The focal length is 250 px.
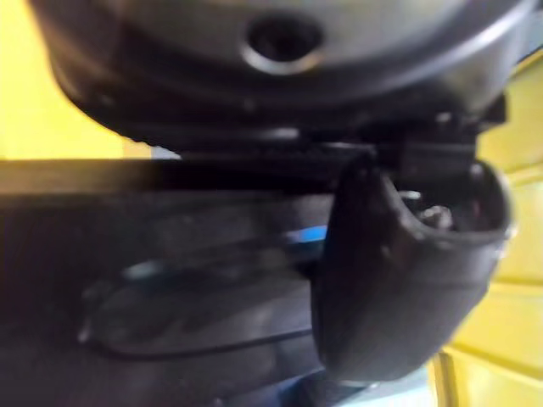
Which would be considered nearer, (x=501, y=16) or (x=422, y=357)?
(x=501, y=16)

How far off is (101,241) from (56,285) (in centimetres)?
1.7

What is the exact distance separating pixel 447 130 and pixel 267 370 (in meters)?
0.105

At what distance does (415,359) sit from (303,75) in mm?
75

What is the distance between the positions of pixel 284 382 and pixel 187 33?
0.422 feet

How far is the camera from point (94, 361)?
0.076 m

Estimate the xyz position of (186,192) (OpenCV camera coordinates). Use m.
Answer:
(-0.025, -0.006, 0.065)

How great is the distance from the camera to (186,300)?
0.079m

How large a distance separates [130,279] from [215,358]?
0.149 feet

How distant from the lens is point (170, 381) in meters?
0.089

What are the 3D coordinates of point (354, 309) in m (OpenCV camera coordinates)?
(0.019, 0.024, 0.066)

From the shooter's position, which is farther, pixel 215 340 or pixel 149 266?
pixel 215 340

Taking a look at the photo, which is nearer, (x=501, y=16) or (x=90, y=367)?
(x=501, y=16)

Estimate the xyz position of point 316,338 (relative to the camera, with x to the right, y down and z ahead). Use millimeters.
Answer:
(12, 43, 89)

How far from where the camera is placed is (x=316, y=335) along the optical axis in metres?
0.087

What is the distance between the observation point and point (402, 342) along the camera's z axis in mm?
65

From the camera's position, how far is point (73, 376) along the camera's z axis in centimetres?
7.6

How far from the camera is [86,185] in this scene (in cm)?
6.2

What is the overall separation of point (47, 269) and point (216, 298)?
0.146 feet

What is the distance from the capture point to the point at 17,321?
2.54 inches

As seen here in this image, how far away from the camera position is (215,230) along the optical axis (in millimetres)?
72

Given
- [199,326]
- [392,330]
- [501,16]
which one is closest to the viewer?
[501,16]

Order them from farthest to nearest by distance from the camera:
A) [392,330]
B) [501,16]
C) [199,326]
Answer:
[199,326], [392,330], [501,16]
